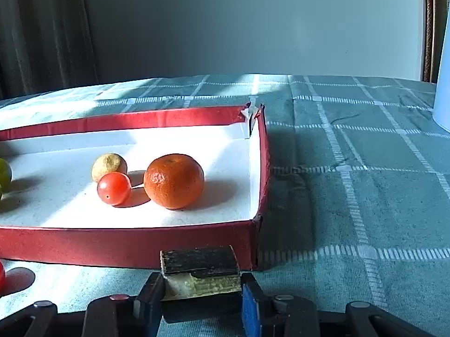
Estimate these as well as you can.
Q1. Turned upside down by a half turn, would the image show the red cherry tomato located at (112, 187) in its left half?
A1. no

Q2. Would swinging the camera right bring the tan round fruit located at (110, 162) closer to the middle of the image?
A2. no

